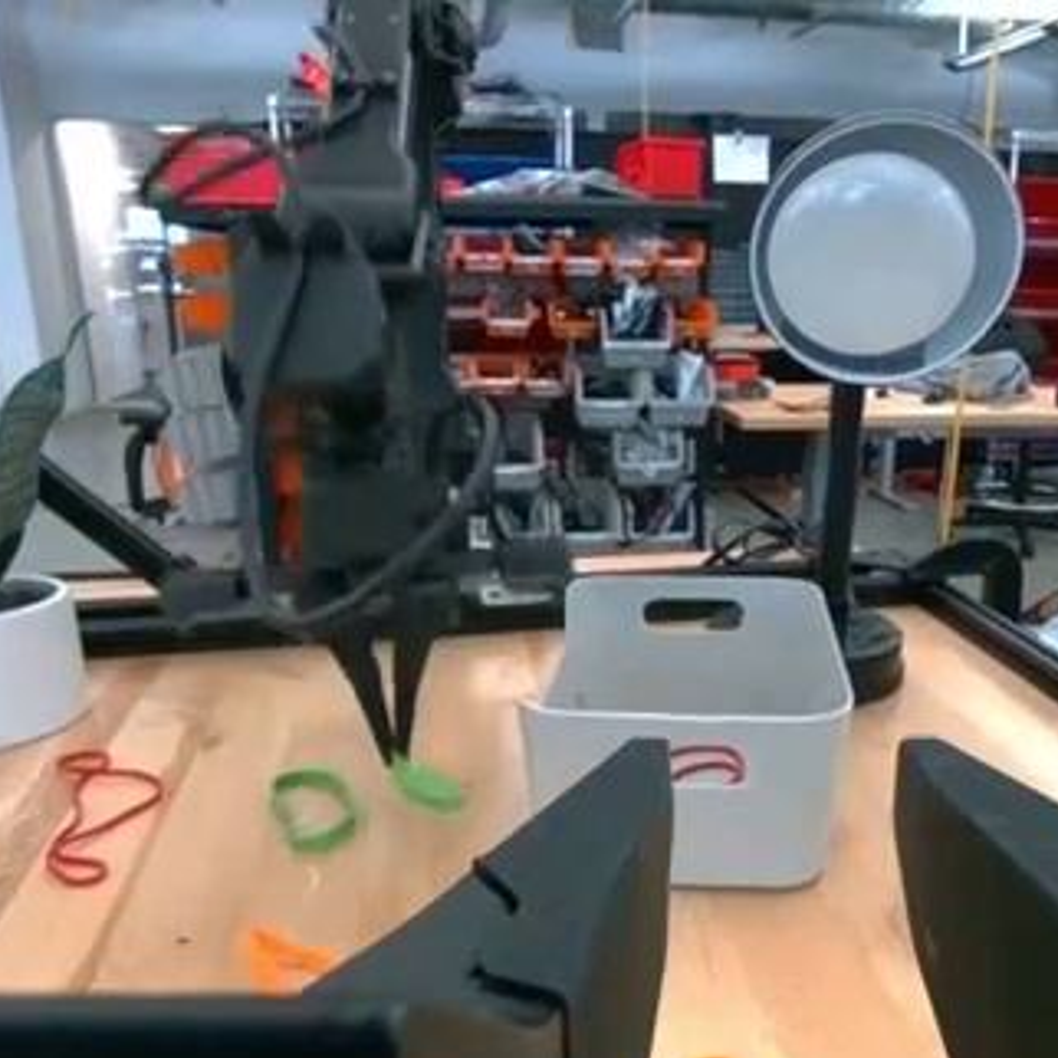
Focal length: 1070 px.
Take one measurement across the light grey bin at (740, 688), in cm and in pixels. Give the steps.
True size: about 12.6 cm
Opposite edges: (524, 731), (846, 731)
Size in the image = 846 - 524 = 322 px
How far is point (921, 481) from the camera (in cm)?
412.2
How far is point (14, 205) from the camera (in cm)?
456.3
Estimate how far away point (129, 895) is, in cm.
43.5
